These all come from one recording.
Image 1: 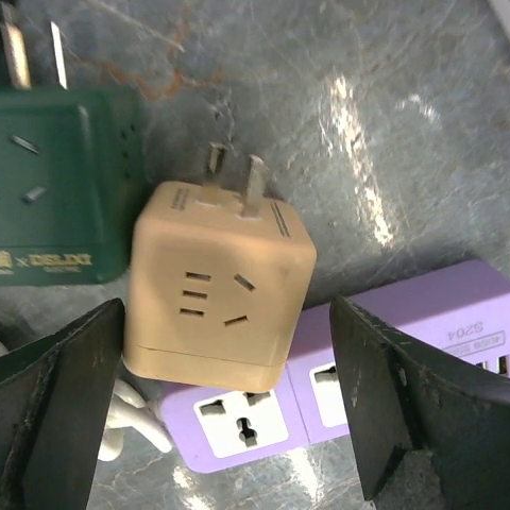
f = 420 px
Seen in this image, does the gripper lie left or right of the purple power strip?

left

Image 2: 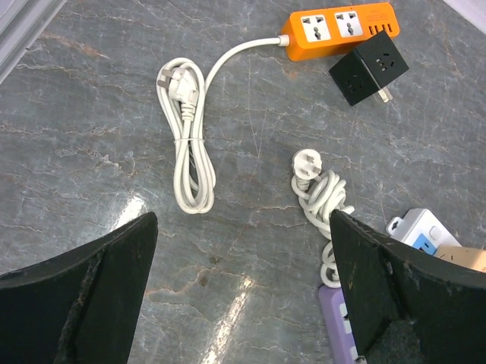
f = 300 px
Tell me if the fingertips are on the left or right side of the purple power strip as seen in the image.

left

